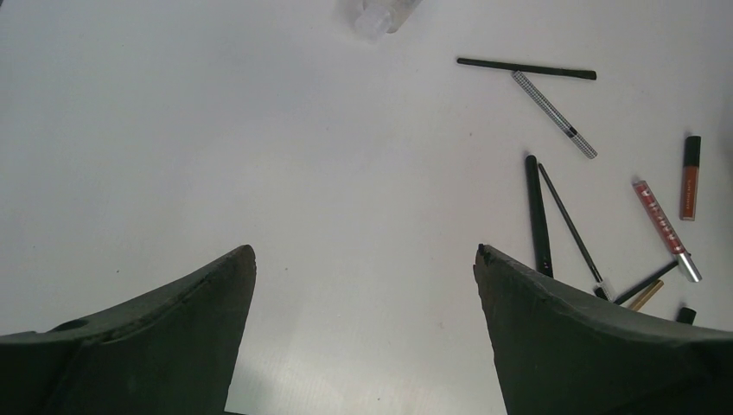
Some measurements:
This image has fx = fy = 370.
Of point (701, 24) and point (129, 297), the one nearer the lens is point (129, 297).
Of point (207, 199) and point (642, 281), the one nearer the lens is point (207, 199).
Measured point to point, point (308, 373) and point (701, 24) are 0.633m apart.
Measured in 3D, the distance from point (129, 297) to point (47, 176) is 0.111m.
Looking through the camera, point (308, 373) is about 0.325m away.
